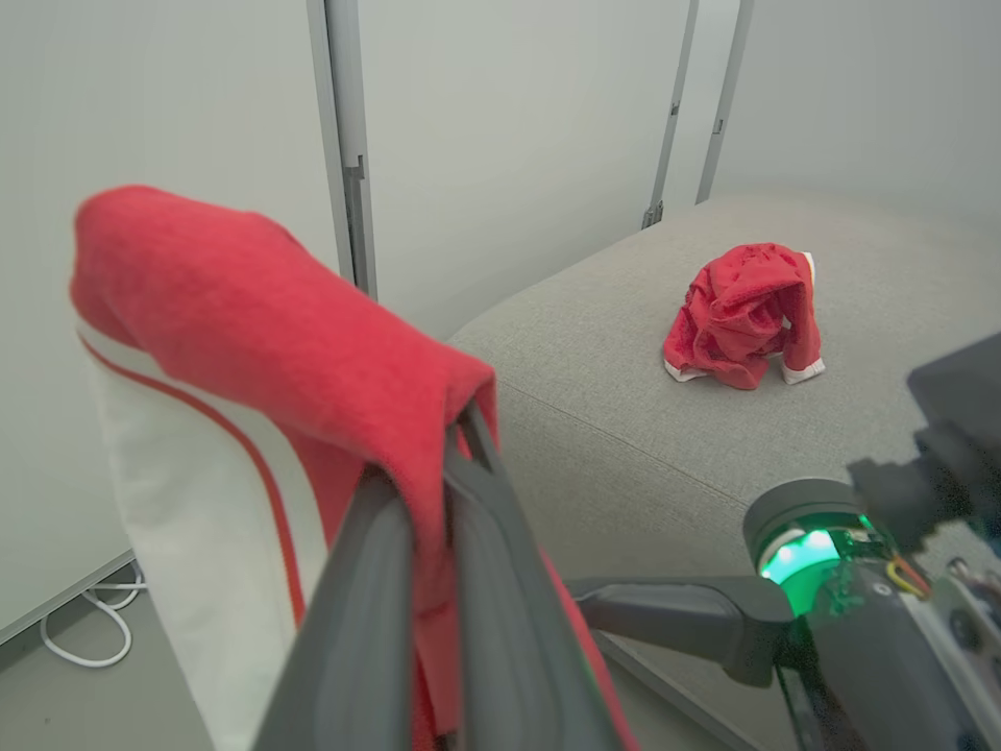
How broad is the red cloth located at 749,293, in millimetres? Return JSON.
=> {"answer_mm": 124}
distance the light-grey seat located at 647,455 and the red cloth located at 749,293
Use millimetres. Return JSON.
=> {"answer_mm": 161}
